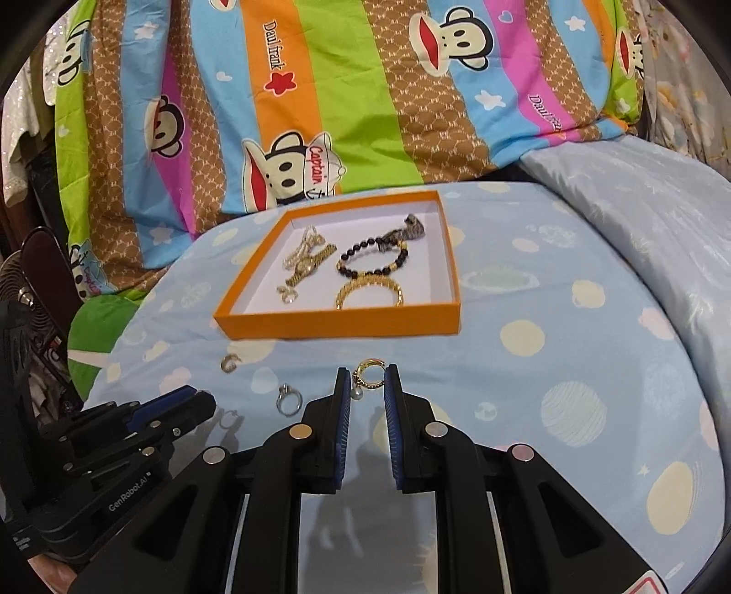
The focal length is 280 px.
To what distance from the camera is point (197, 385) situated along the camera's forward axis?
0.217m

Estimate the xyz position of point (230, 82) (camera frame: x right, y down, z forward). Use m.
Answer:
(-0.296, -0.482, 0.410)

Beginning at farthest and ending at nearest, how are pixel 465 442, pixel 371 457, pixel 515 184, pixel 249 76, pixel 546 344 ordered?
pixel 249 76
pixel 515 184
pixel 546 344
pixel 371 457
pixel 465 442

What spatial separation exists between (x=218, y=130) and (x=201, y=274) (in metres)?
0.384

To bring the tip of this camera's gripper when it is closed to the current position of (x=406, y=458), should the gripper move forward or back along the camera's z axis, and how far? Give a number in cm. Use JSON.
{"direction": "back", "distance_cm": 6.4}

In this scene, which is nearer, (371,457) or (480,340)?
(371,457)

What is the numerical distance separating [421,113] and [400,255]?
363 millimetres

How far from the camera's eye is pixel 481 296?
22.4 centimetres

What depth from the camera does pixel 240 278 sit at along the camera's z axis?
10.64 inches

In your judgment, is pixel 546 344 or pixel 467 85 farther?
pixel 467 85

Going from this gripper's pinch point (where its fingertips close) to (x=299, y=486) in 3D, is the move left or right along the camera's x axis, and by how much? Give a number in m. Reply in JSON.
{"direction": "left", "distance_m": 0.018}

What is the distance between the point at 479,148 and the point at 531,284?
1.031 feet

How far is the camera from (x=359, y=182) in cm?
49.5

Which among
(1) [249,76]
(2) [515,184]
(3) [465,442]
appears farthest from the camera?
(1) [249,76]

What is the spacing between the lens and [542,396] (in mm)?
150

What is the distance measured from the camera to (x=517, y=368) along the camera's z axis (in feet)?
0.556

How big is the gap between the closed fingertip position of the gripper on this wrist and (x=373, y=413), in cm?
5.4

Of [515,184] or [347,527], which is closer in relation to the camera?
[347,527]

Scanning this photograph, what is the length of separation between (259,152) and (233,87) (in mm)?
190

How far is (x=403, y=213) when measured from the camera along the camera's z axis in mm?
350

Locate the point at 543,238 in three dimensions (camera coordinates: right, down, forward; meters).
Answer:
(0.195, -0.076, 0.264)

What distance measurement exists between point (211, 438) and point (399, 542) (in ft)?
0.503

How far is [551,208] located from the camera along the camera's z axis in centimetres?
31.0

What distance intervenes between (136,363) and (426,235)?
1.257ft

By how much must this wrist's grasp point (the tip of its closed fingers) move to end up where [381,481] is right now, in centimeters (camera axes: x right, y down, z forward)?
(0.7, 6.2, 1.0)

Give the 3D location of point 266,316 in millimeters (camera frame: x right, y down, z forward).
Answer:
(-81, 8, 217)

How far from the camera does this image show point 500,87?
42.0cm
